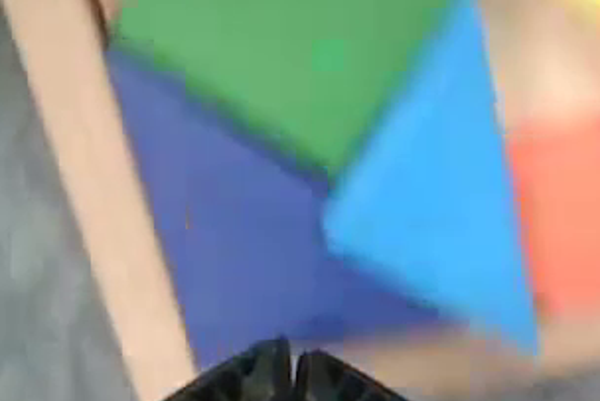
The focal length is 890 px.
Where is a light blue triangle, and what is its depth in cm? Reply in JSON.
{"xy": [425, 214], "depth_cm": 11.7}
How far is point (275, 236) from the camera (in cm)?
12.4
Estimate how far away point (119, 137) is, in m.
0.12
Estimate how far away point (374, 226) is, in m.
0.12
